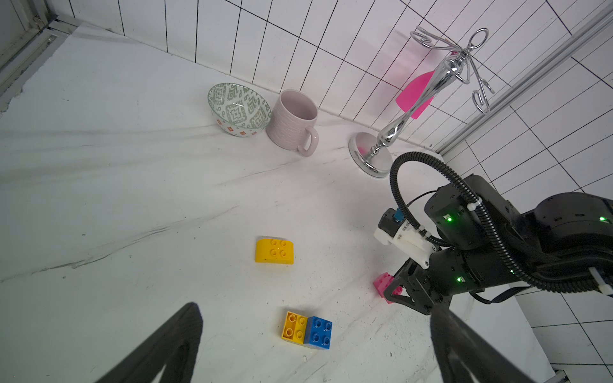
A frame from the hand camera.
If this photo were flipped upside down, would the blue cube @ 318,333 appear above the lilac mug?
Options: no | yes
yes
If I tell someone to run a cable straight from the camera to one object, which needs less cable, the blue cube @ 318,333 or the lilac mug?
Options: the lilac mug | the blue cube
the blue cube
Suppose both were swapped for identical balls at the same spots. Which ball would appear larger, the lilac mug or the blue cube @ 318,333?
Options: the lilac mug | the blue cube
the blue cube
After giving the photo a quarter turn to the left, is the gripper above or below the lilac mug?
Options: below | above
above
